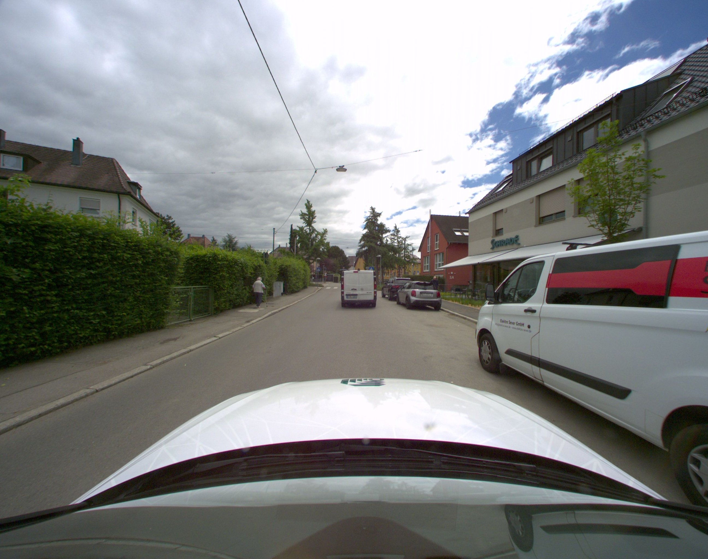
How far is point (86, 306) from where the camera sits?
538cm

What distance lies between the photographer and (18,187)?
429cm

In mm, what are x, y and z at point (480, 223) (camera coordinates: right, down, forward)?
(9404, -4116, 20442)

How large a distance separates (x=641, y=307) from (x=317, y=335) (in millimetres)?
6149

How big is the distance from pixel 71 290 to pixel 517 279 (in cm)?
794

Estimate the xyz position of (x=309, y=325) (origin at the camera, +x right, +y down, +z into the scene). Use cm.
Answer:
(-161, 153, 866)

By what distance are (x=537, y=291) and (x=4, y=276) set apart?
25.6 feet

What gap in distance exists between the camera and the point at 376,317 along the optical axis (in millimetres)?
10179

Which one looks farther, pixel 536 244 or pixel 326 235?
pixel 326 235

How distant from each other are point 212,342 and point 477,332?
6.03 meters

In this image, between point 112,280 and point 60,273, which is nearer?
point 60,273

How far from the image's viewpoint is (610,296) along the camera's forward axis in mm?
2558

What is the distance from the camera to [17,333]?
14.0 ft

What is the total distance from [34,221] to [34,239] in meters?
0.30

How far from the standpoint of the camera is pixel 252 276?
13759mm

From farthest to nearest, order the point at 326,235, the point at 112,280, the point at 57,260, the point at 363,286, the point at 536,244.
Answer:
1. the point at 326,235
2. the point at 536,244
3. the point at 363,286
4. the point at 112,280
5. the point at 57,260

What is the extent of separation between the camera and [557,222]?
13641 mm

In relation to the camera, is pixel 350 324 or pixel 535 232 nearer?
pixel 350 324

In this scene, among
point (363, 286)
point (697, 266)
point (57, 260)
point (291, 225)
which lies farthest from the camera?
point (291, 225)

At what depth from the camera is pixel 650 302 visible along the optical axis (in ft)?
7.07

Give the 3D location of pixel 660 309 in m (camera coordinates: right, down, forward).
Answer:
(2.34, 0.24, 2.06)

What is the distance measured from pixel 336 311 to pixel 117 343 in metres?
7.75

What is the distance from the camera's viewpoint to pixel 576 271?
2.90 metres
